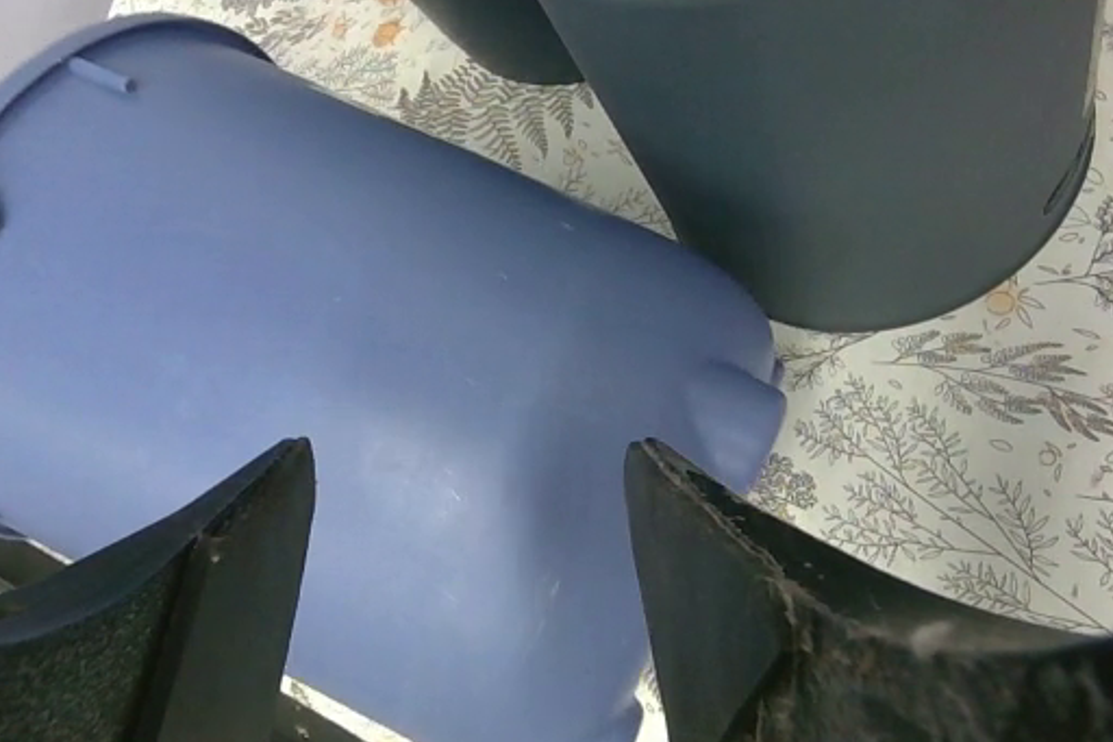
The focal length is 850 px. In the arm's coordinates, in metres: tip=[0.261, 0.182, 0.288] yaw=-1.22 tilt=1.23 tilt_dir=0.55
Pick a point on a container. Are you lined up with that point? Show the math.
Container: pixel (235, 260)
Where the gripper would land if it went straight down: (780, 552)
Gap right in the picture ≈ -0.109 m
Gap up in the picture ≈ 0.076 m
Picture right, in the arm's axes = (cos(yaw), sin(yaw)) = (cos(-1.22), sin(-1.22)) = (0.344, -0.939)
Picture up, in the arm's axes = (-sin(yaw), cos(yaw)) = (0.939, 0.344)
Move = gap right × picture right + gap up × picture up = -0.109 × (0.344, -0.939) + 0.076 × (0.939, 0.344) = (0.034, 0.128) m
New position = tip + move = (0.261, 0.182) + (0.034, 0.128) = (0.295, 0.310) m
Distance to move = √(0.034² + 0.128²) = 0.132 m
Lined up (within 0.02 m)? 0.132 ≥ 0.02, so no
